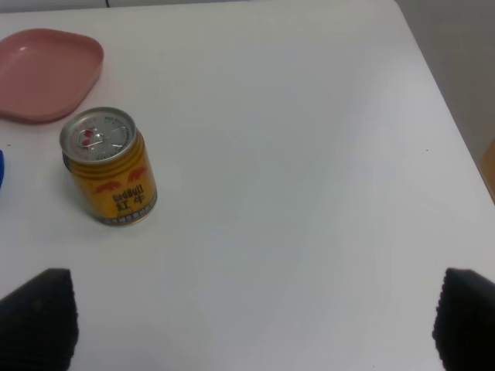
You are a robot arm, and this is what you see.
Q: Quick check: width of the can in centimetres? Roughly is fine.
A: Around 6 cm, I'd say.
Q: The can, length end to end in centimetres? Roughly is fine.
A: Probably 11 cm.
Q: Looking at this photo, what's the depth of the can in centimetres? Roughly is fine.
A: About 37 cm.
